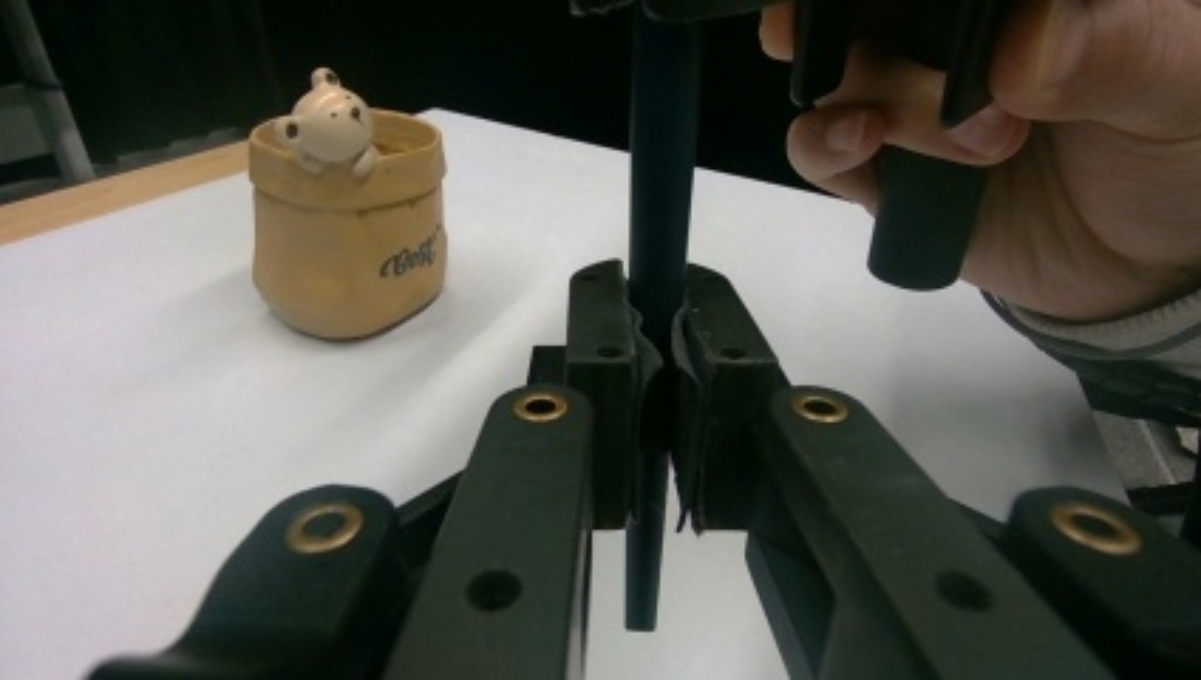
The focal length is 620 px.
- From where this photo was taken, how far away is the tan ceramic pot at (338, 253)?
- 24.2 cm
